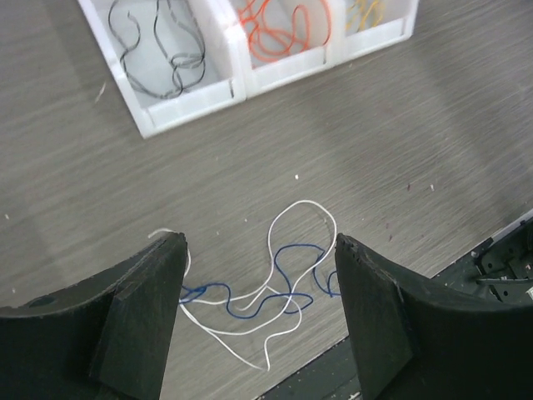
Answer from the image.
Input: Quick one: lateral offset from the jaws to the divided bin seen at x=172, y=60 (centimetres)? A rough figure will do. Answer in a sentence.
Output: The lateral offset of the divided bin seen at x=172, y=60 from the gripper fingertips is 10 cm left.
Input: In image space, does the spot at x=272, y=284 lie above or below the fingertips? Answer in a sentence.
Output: The spot at x=272, y=284 appears below the fingertips in the picture.
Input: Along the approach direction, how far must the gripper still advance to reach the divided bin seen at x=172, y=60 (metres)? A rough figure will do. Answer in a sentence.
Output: The divided bin seen at x=172, y=60 lies ahead of the gripper tips, along the gripper axis, by 0.29 m.
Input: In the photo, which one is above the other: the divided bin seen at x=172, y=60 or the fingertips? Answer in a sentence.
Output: In the photo, the divided bin seen at x=172, y=60 is above the fingertips.
